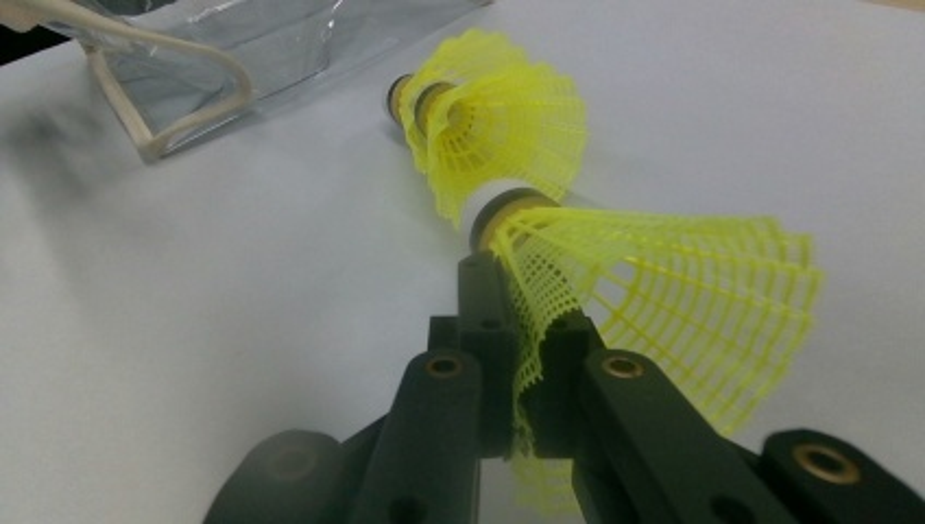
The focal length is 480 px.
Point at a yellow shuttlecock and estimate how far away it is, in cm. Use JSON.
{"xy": [487, 108], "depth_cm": 20.4}
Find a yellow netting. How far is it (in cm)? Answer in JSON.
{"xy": [694, 289], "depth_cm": 11.7}
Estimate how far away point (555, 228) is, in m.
0.10
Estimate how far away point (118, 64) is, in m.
0.35
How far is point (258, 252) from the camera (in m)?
0.20
